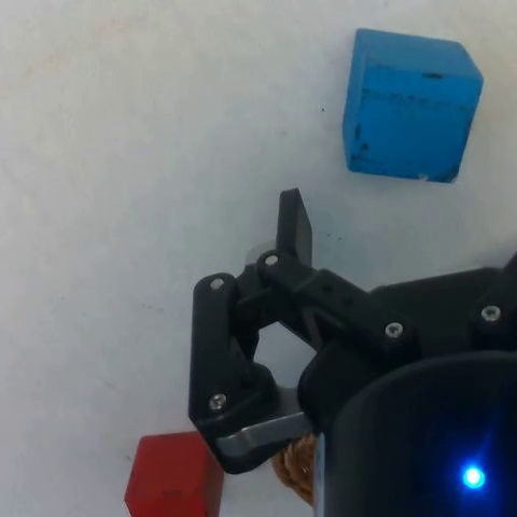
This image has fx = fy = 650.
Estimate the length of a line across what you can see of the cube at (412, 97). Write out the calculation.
Physical size ≈ 6.6 cm
Endpoints: (401, 177), (422, 37)
Size in the image = √((422 − 401)² + (177 − 37)²) = 142 px
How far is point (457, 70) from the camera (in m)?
0.271
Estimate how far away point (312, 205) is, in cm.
35.3
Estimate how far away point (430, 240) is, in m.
0.369
